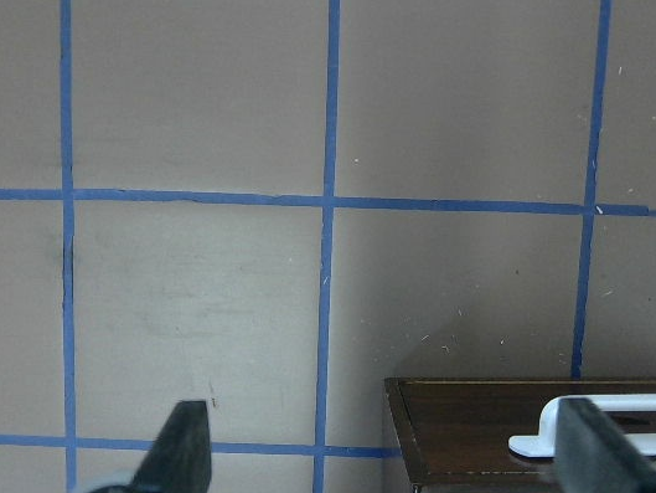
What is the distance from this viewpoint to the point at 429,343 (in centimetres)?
53.8

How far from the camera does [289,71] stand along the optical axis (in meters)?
0.53

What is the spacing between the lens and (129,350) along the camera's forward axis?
546 mm

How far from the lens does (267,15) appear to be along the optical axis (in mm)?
523

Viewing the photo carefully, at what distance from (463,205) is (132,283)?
314mm

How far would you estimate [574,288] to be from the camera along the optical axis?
53.1cm

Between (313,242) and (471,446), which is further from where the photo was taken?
(313,242)

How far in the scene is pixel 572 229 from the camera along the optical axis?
52.8cm

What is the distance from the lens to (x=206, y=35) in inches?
20.70

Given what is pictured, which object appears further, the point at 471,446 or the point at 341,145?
the point at 341,145

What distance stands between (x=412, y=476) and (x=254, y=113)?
1.107 ft

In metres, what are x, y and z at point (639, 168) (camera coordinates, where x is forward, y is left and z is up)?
(0.523, -0.283, 0.071)

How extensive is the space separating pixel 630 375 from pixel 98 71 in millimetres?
564

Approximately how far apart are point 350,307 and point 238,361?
0.12 metres

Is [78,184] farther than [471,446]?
Yes

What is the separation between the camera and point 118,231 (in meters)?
0.54

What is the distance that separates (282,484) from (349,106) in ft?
1.18

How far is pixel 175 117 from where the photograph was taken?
53.1cm

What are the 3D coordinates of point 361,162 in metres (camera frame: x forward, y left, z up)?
(0.529, -0.031, 0.077)

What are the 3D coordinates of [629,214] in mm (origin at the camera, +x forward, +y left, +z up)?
(526, -276, 30)

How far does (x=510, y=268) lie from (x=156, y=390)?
0.35 metres
